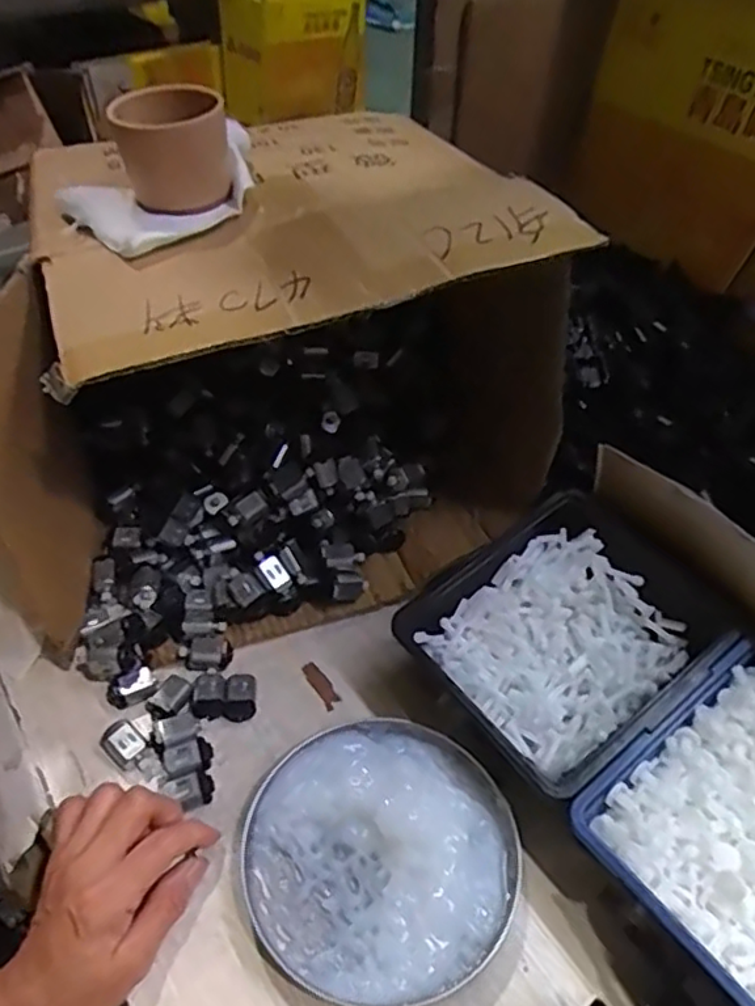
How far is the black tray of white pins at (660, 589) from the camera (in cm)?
45.1
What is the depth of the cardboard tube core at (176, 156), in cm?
42.5
